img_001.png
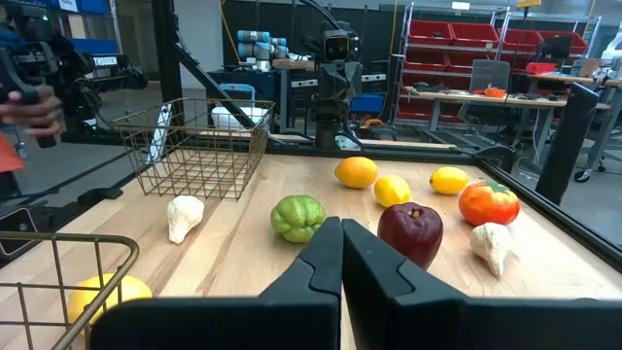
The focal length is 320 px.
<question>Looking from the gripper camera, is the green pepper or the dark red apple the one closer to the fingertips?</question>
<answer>the dark red apple</answer>
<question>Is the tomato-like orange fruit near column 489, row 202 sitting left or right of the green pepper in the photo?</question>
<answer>right</answer>
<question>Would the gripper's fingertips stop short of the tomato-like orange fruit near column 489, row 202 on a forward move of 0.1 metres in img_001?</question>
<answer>yep</answer>
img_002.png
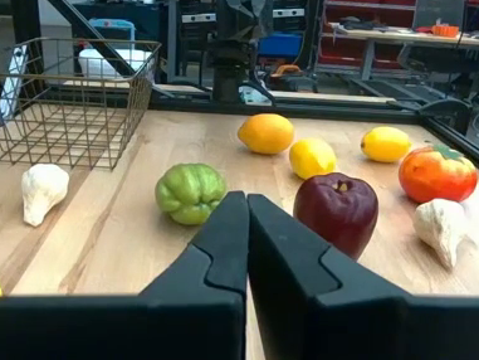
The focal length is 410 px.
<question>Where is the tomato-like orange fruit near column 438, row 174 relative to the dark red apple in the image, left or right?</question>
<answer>right</answer>
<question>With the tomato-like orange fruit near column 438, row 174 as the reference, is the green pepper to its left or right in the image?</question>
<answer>left</answer>
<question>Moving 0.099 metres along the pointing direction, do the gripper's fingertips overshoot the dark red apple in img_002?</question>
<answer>nope</answer>
